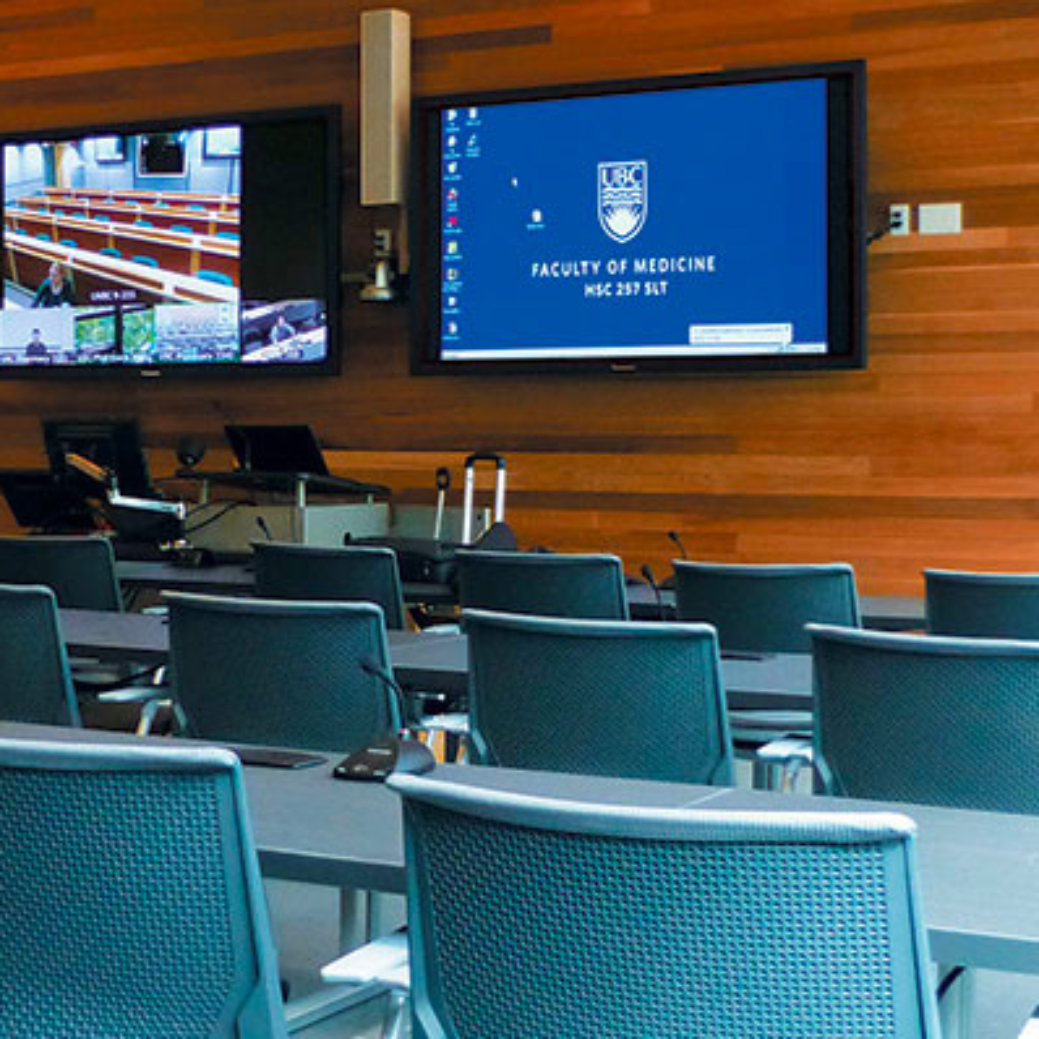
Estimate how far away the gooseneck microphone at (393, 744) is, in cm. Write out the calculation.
Edges: (367, 661), (366, 783)
Actual size parallel to the image plane ≈ 16.2 cm
Size in the image = √((367 − 366)² + (783 − 661)²) = 122 px
Focal length ≈ 2130 px
Depth = focal length × actual size ÷ size in the image = 2130 × 16.2 ÷ 122 = 282.8 cm
